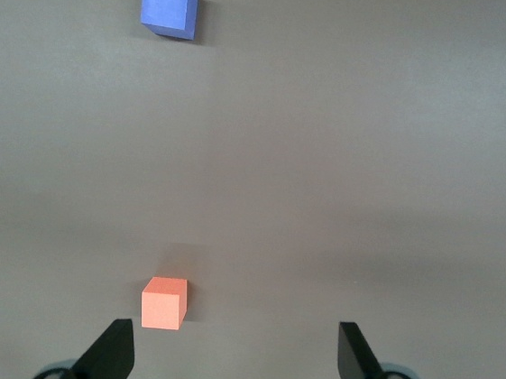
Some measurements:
Sideways and up-down adjustment to point the claw at the purple block at (169, 9)? (in millimeters)
left 109 mm / up 277 mm
How far is the orange block at (165, 303) in front of your fingers, counting only the direction they point? (in millimeters)
roughly 381 mm
How much more forward travel do the fingers need to be level with the purple block at (169, 9)? (in millimeters)
roughly 330 mm
